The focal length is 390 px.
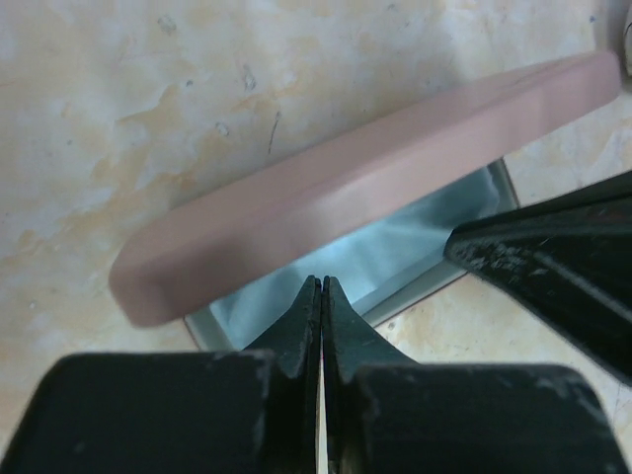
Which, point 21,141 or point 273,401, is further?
point 21,141

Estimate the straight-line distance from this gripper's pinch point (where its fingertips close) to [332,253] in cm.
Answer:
2.7

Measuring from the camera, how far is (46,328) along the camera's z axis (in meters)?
0.15

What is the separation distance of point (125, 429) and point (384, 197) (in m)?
0.07

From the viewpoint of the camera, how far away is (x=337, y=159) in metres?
0.12

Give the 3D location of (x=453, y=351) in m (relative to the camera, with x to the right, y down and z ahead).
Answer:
(0.069, 0.059, 0.199)

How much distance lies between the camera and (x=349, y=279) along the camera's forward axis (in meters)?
0.17

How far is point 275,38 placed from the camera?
0.17 m

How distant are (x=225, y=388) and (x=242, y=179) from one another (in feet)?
0.47

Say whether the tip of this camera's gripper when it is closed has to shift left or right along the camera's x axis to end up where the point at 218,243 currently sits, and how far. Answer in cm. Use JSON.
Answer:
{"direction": "left", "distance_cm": 2.3}

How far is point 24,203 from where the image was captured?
0.15 meters

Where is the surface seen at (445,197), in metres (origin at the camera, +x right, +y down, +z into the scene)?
(0.057, -0.019, 0.177)

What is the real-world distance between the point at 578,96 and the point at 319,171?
0.08 meters

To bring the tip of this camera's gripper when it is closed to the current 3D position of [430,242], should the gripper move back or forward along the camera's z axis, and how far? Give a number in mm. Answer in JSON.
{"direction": "forward", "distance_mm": 37}

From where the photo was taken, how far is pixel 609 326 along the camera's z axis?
12.9 centimetres

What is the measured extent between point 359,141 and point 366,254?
63 mm

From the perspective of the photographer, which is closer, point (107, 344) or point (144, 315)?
point (144, 315)

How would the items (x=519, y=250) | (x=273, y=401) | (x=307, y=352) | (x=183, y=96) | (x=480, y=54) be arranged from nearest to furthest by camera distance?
(x=273, y=401), (x=307, y=352), (x=519, y=250), (x=183, y=96), (x=480, y=54)

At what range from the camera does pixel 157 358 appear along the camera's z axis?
34 mm

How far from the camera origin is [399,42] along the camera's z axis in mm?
185

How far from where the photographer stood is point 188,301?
85mm

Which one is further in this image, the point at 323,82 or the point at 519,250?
the point at 323,82

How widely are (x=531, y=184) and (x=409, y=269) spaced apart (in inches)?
3.42

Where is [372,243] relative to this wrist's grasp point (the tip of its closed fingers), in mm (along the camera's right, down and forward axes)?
(23, -16, 30)

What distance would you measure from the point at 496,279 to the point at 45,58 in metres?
0.20

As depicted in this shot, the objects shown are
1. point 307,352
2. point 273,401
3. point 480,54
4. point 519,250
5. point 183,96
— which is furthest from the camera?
point 480,54

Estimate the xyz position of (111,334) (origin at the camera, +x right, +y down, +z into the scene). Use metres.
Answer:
(-0.086, 0.040, 0.156)
